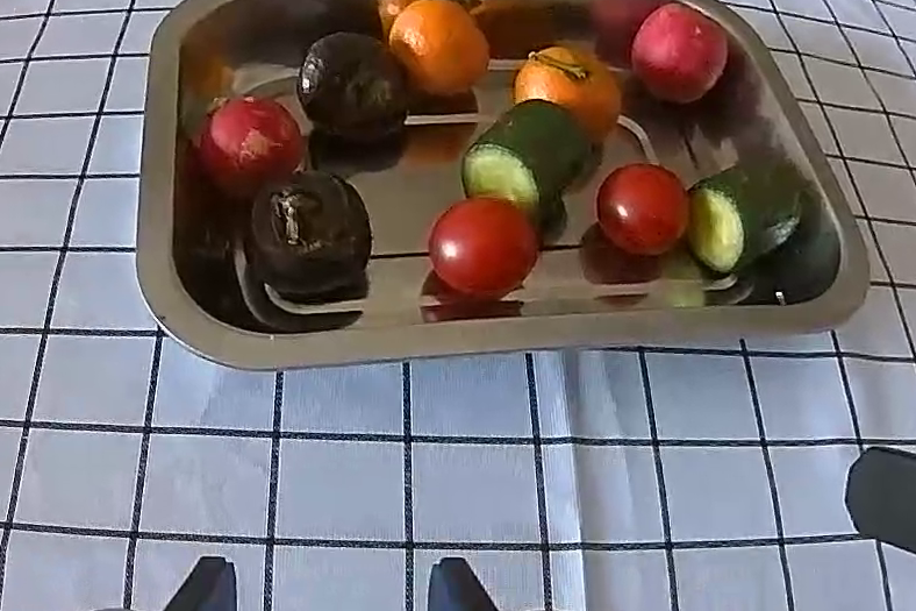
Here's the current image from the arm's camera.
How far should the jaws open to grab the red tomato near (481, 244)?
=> 1.4 inches.
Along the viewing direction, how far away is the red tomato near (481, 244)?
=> 10.9 inches.
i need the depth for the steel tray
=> 13.2 inches.
